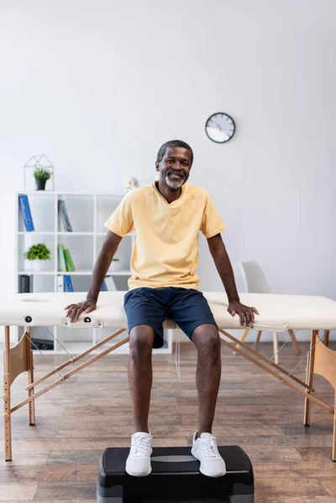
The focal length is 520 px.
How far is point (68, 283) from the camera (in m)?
3.535
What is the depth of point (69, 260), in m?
3.572
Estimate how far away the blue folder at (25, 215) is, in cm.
348.8
